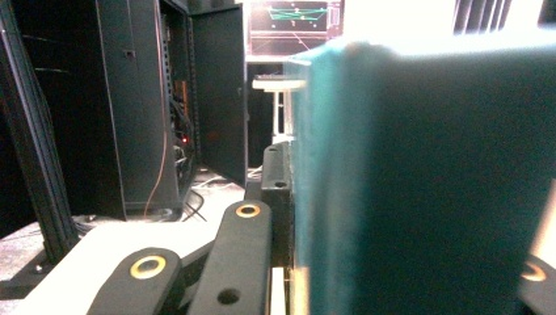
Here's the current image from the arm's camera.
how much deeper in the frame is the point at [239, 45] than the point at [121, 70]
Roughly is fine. 24 centimetres
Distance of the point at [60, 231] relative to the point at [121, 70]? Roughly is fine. 70 centimetres
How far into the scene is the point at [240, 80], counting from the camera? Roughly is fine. 151 centimetres
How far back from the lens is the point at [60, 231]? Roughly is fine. 111 centimetres
